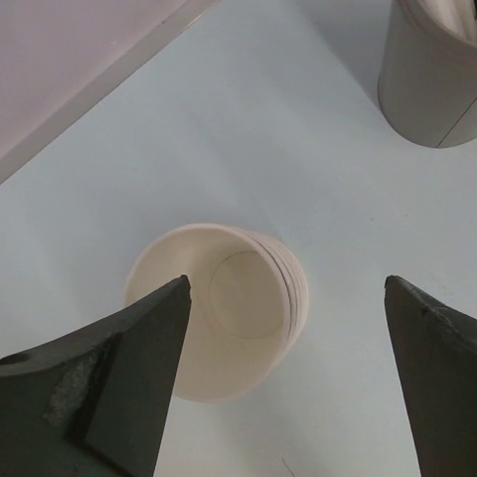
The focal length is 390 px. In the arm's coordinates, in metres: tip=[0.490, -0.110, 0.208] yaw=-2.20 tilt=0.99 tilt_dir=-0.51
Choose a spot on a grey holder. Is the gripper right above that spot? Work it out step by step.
Grey holder: at (447, 86)
Spot straight below the gripper: (327, 282)
Gap right in the image ≈ 0.081 m
Gap up in the image ≈ 0.113 m
Image right, in the arm's axes = (cos(yaw), sin(yaw)) = (cos(-2.20), sin(-2.20)) = (-0.589, -0.808)
Image up, in the arm's axes = (-sin(yaw), cos(yaw)) = (0.808, -0.589)
Move = gap right × image right + gap up × image up = 0.081 × (-0.589, -0.808) + 0.113 × (0.808, -0.589) = (0.044, -0.132) m
Goal = tip + move = (0.490, -0.110) + (0.044, -0.132) = (0.534, -0.242) m
Length of the move = √(0.044² + (-0.132)²) = 0.139 m
Lined up (within 0.02 m)? 0.139 ≥ 0.02, so no
